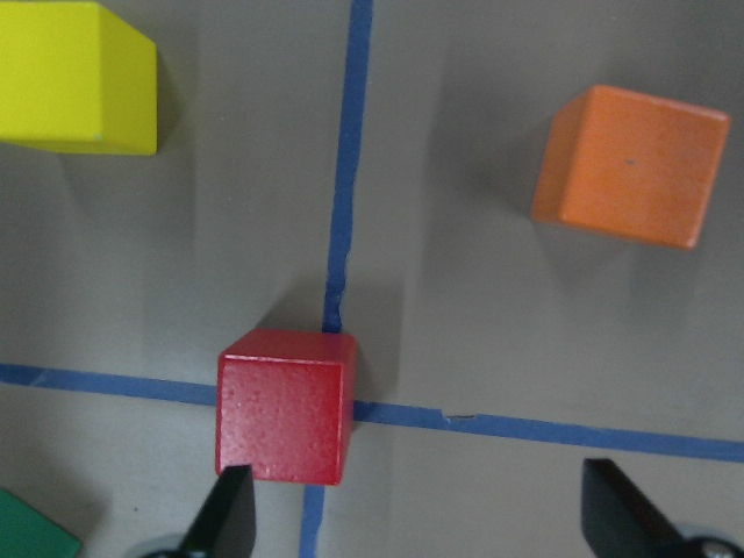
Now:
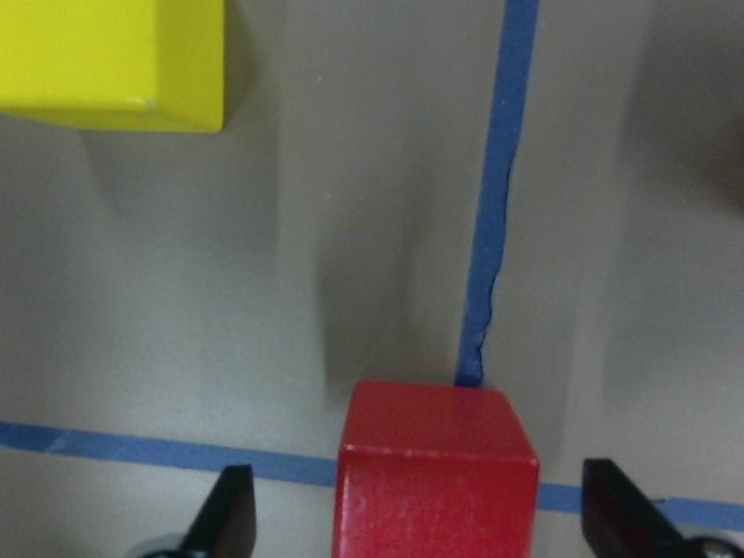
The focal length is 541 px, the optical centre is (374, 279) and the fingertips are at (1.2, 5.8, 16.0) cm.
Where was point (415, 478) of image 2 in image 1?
[267, 375]
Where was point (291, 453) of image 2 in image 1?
[209, 385]
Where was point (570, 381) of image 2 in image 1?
[401, 329]
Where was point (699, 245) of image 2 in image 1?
[483, 234]
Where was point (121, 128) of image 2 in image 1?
[86, 152]
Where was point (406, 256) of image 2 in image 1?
[285, 241]
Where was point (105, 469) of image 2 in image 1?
[73, 397]
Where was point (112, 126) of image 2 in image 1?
[79, 150]
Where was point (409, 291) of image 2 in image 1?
[288, 266]
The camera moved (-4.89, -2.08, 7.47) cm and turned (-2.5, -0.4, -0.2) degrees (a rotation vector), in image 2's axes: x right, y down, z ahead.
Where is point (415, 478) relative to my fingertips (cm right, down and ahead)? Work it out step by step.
Match in image 1: (267, 375)
Lens distortion: small
Without the rotation = (267, 375) rotated by (2.5, 0.4, 0.2) degrees = (271, 350)
Shift in x = 271 - 415 = -144 px
Pixels from centre = 271 - 374 = -103 px
Depth = (focal length * move right - pixels from centre * move ahead) / shift = (541 * (-4.89) - (-103) * 7.47) / (-144) = (-2645.49 - (-769.41)) / (-144) = -1876.08 / (-144) = 13.0 cm
Right of the camera = (x - centre x) * depth / focal length = (415 - 374) * 13.0 / 541 = 1.0 cm
Down from the camera = (y - centre y) * depth / focal length = (478 - 279) * 13.0 / 541 = 4.8 cm
Offset = (right, down, depth) - fingertips = (1.0, 4.8, 13.0) - (1.2, 5.8, 16.0) = (-0.2, -1.0, -3.0) cm
Between the fingers? maybe
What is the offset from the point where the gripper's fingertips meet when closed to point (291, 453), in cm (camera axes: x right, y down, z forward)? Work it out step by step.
Match in image 1: (209, 385)
Lens distortion: small
Without the rotation = (209, 385) rotated by (2.5, 0.4, 0.2) degrees = (214, 360)
Shift in y = 360 - 453 = -93 px
Pixels from centre = 360 - 279 = 81 px
Depth = (focal length * move down - pixels from centre * move ahead) / shift = (541 * (-2.08) - 81 * 7.47) / (-93) = (-1125.28 - 605.07) / (-93) = -1730.35 / (-93) = 18.6 cm
Right of the camera = (x - centre x) * depth / focal length = (291 - 374) * 18.6 / 541 = -2.9 cm
Down from the camera = (y - centre y) * depth / focal length = (453 - 279) * 18.6 / 541 = 6.0 cm
Offset = (right, down, depth) - fingertips = (-2.9, 6.0, 18.6) - (1.2, 5.8, 16.0) = (-4.1, 0.2, 2.6) cm
Between the fingers? no
